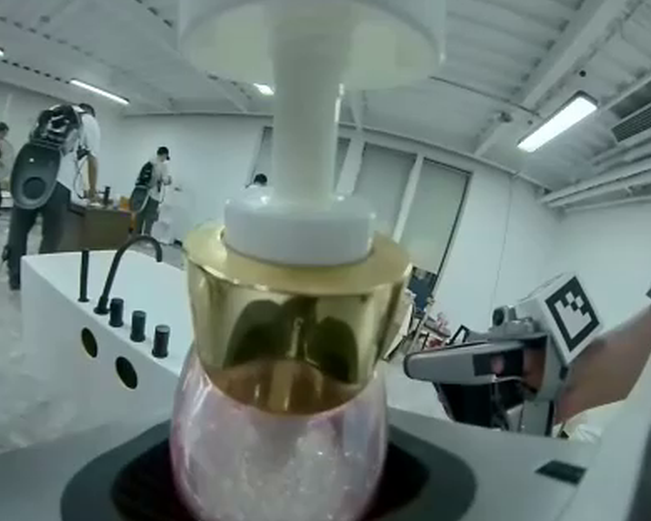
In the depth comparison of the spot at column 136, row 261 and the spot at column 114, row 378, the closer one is the spot at column 114, row 378.
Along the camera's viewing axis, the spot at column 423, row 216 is 384 cm out.
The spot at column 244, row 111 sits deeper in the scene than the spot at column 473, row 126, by 81 cm.
